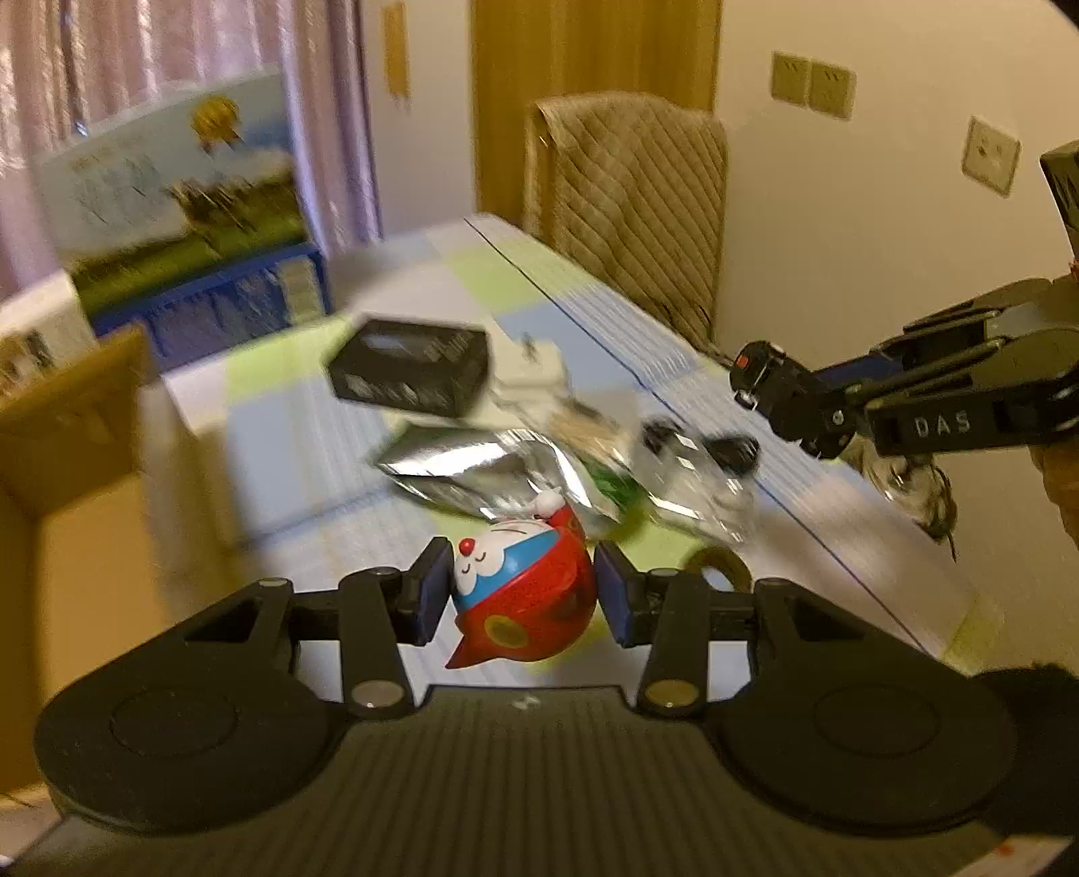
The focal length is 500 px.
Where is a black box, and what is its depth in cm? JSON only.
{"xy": [413, 366], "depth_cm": 39.4}
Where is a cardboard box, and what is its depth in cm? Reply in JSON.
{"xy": [278, 291], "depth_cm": 47.8}
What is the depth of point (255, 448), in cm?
38.6
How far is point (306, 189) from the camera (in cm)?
125.0
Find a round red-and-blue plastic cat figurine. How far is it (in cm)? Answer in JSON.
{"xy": [522, 579], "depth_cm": 12.8}
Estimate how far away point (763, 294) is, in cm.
89.1
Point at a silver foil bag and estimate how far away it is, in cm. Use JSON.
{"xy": [485, 473], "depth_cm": 32.9}
